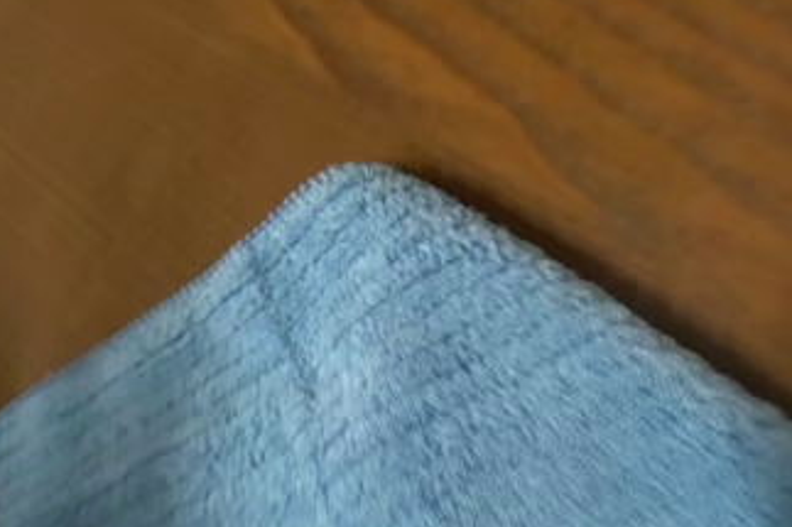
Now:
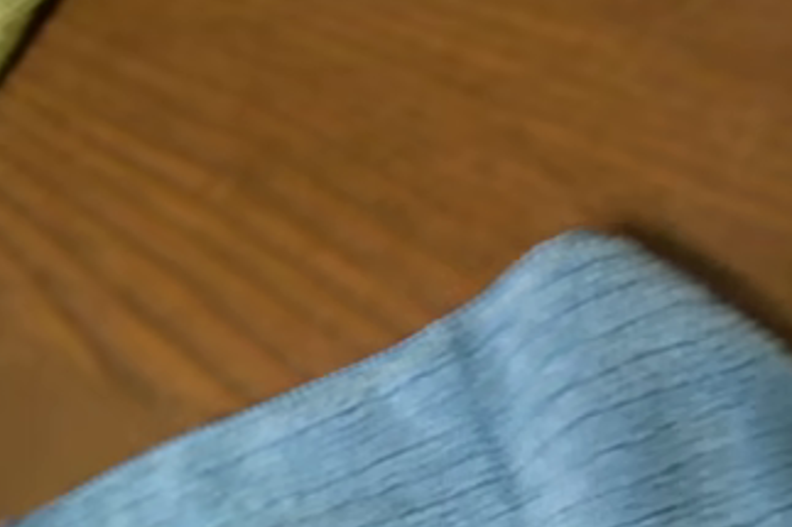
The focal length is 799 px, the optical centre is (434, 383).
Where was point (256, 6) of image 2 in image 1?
out of view
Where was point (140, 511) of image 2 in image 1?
[367, 223]
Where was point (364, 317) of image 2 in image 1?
[678, 17]
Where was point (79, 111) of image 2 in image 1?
out of view
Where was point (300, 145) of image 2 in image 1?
out of view
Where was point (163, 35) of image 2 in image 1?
out of view
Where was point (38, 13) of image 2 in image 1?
out of view
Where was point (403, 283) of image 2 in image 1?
out of view
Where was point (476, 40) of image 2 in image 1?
out of view
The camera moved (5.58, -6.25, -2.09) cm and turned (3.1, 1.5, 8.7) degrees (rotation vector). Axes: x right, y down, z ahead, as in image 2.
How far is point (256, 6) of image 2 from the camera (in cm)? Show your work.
Same point in image 1: out of view, so can't triangulate
Depth by eye ≈ 23.2 cm
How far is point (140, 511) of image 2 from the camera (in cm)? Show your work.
Same point in image 1: (367, 223)
Lens distortion: small
Corrected for the turn = (367, 223) rotated by (-3.1, -1.5, -8.7) degrees = (327, 280)
Parallax in y = 280 − 511 = -231 px
Pixels from centre = 280 − 383 = -103 px
Depth = (focal length × move down − pixels from centre × move ahead) ÷ parallax = (799 × (-6.25) − (-103) × (-2.09)) ÷ (-231) = (-4993.75 − 215.27) ÷ (-231) = -5209.02 ÷ (-231) = 22.5 cm
